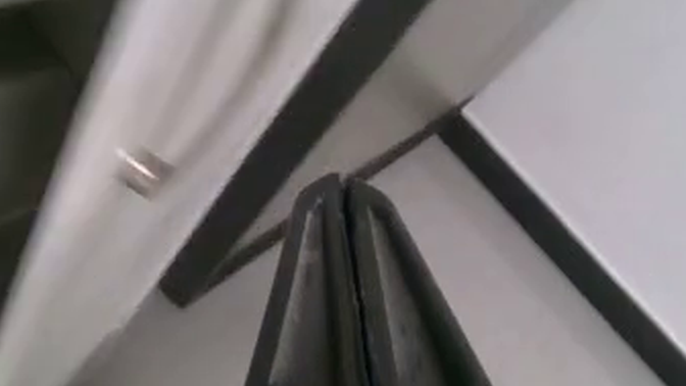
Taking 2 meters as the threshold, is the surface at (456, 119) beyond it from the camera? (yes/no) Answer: no
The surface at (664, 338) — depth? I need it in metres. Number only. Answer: 1.30
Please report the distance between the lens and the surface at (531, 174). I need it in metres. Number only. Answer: 1.36
